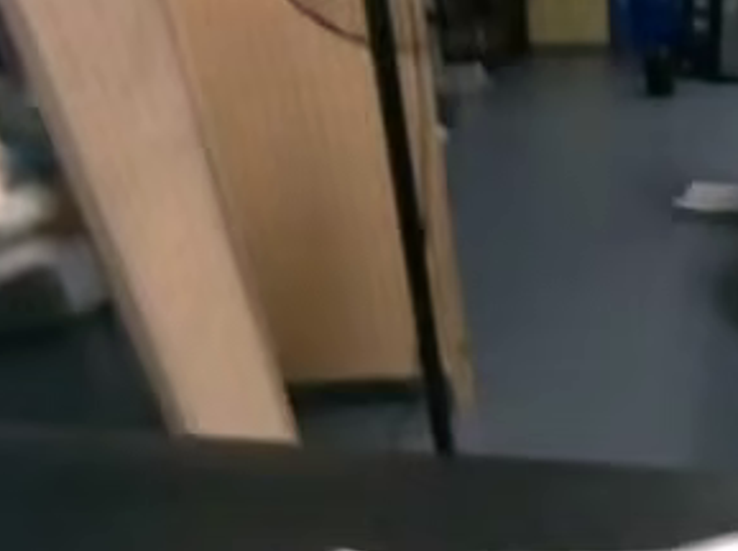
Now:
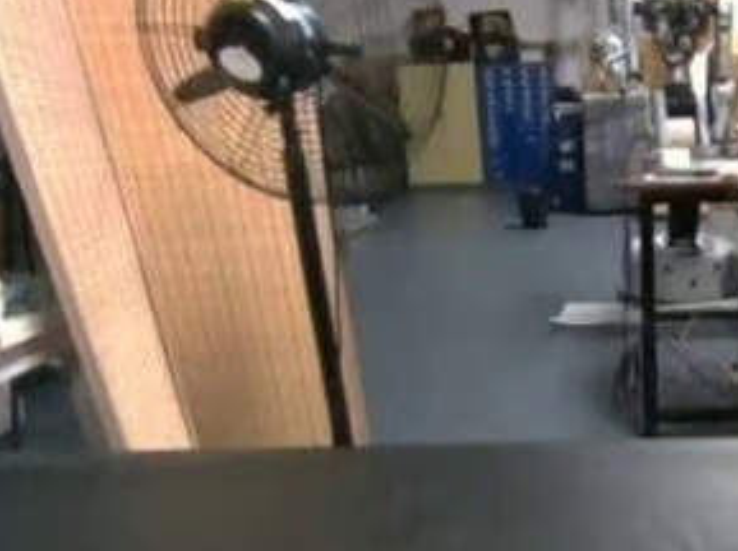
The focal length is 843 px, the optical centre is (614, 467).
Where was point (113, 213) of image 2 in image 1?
[159, 59]
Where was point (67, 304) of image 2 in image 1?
[76, 176]
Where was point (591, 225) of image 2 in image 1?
[725, 95]
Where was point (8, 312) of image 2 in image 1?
[12, 184]
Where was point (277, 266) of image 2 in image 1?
[366, 132]
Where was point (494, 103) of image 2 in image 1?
out of view
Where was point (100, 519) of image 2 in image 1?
out of view
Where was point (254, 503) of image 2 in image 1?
out of view
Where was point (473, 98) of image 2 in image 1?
out of view
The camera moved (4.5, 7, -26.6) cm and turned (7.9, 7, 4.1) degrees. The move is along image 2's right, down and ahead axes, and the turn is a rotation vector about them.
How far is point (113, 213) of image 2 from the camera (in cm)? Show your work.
In image 1: (159, 59)
Lens distortion: small
Corrected for the turn = (159, 59) rotated by (-7.9, -7, -4.1) degrees = (21, 206)
Parallax in x = 21 - 113 = -92 px
Pixels from centre = 21 - 614 = -593 px
Depth = (focal length * move right - pixels from centre * move ahead) / parallax = (843 * 4.5 - (-593) * (-26.6)) / (-92) = (3793.5 - 15773.8) / (-92) = -11980.3 / (-92) = 130.2 cm
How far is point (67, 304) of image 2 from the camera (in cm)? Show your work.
In image 1: (76, 176)
Lens distortion: small
Corrected for the turn = (76, 176) rotated by (-7.9, -7, -4.1) degrees = (-76, 325)
Parallax in x = -76 - 67 = -143 px
Pixels from centre = -76 - 614 = -690 px
Depth = (focal length * move right - pixels from centre * move ahead) / parallax = (843 * 4.5 - (-690) * (-26.6)) / (-143) = (3793.5 - 18354) / (-143) = -14560.5 / (-143) = 101.8 cm
